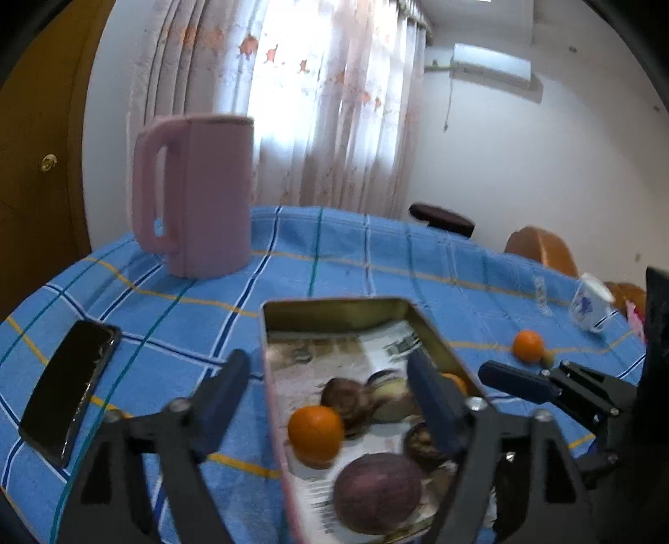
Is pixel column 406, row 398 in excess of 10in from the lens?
no
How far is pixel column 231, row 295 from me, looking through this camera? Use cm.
29.0cm
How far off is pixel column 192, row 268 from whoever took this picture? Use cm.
30.3cm
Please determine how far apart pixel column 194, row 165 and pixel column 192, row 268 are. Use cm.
13.3cm
